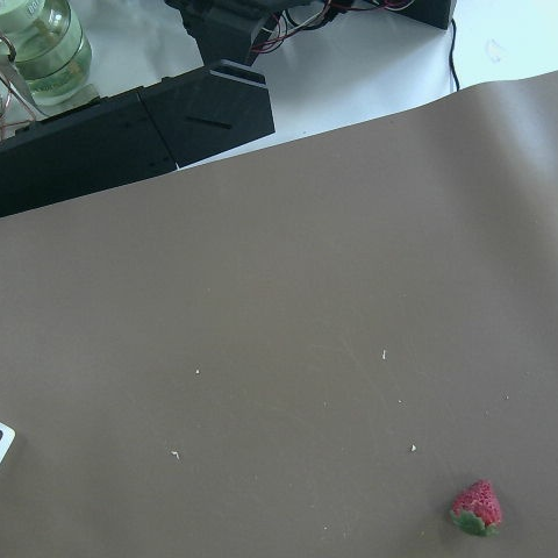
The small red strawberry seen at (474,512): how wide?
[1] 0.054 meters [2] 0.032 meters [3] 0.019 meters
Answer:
2
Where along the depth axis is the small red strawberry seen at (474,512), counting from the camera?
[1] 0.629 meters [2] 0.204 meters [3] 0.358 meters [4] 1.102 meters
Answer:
3
